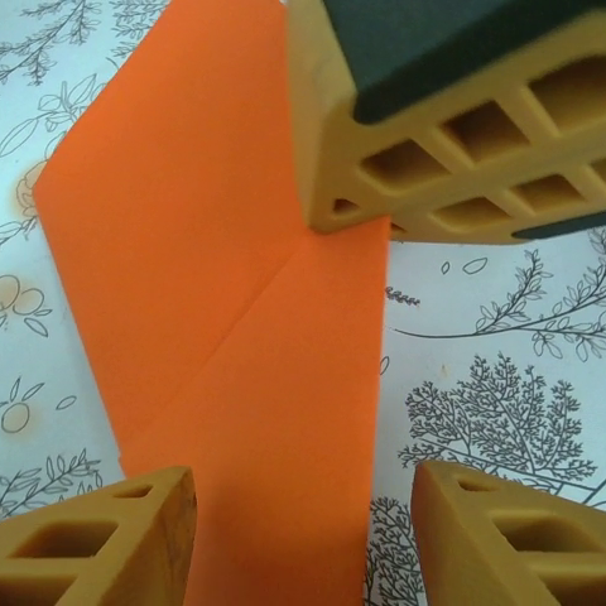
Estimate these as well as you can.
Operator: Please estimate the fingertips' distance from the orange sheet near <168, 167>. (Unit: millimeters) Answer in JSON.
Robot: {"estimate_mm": 86}
